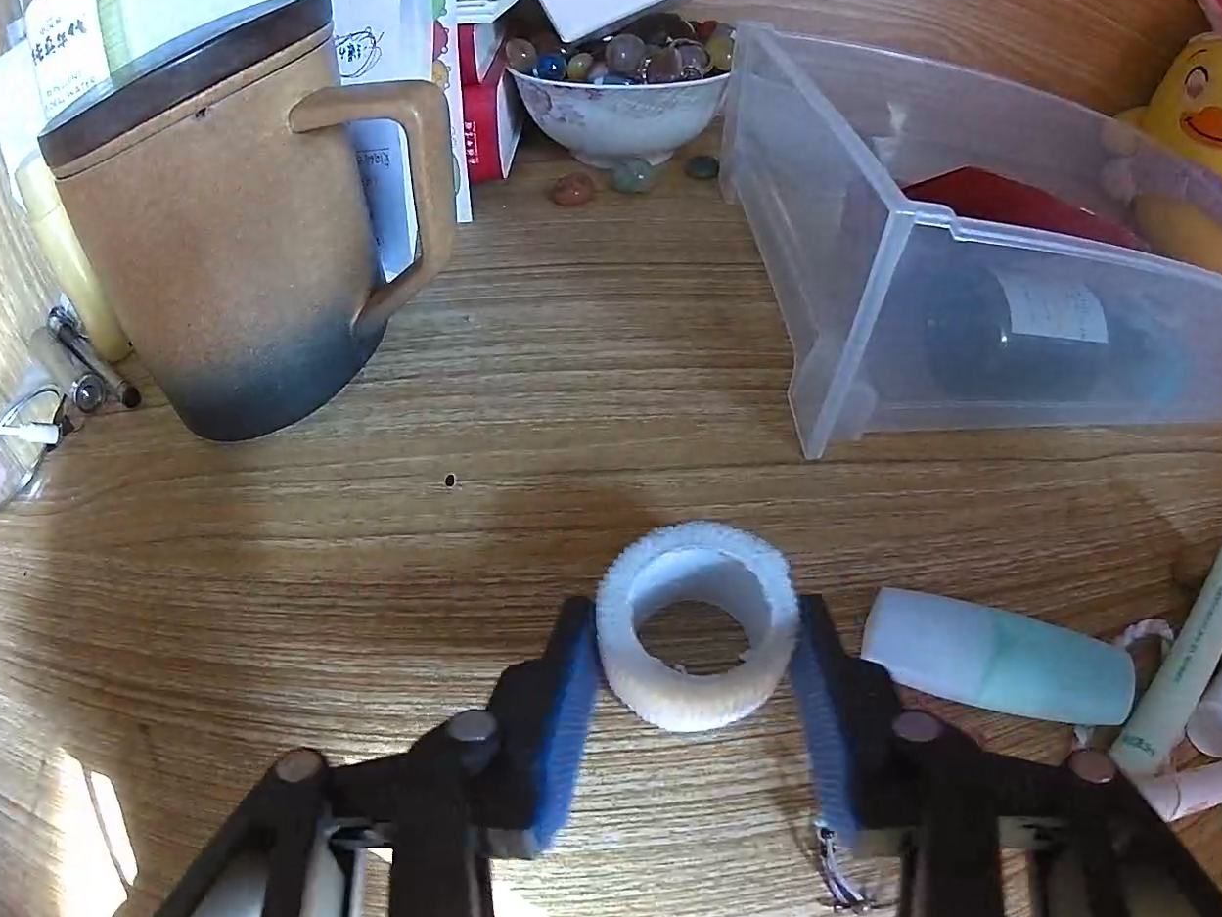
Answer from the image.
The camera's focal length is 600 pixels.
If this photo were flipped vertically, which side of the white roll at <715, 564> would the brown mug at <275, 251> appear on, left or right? left
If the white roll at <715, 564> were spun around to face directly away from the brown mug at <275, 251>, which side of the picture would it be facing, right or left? right
